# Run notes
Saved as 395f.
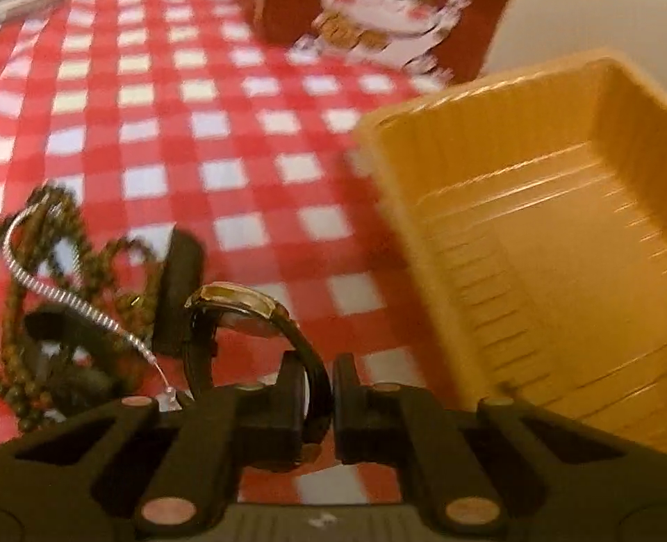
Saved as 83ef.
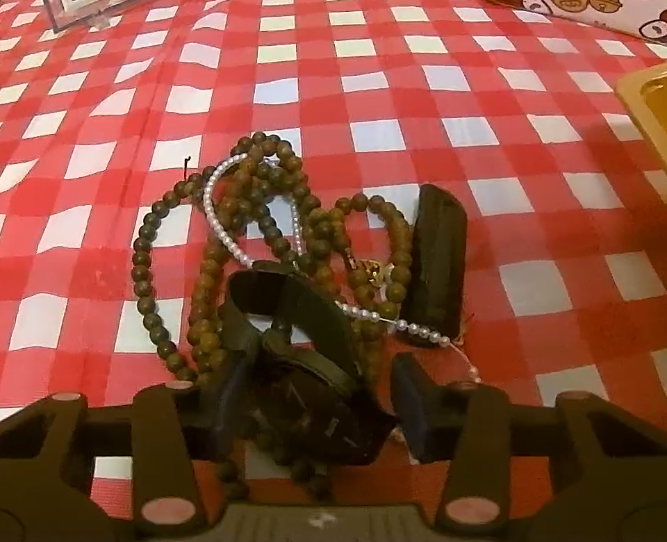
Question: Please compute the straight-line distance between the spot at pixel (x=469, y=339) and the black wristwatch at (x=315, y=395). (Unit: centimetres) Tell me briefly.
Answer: About 8.1 cm, straight-line.

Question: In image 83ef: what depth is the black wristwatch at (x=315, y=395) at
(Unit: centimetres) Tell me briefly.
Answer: I'd estimate 14.4 cm.

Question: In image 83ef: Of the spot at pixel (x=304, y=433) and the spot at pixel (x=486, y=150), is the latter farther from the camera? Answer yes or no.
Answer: yes

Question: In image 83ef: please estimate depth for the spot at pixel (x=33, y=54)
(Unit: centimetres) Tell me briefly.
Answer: Somewhere near 37.8 cm.

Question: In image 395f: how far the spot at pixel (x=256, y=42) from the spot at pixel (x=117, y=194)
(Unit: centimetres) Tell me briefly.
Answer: It's about 24.8 cm.

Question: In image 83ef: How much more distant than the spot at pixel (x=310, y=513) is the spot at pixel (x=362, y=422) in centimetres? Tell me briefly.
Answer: By about 8.0 cm.

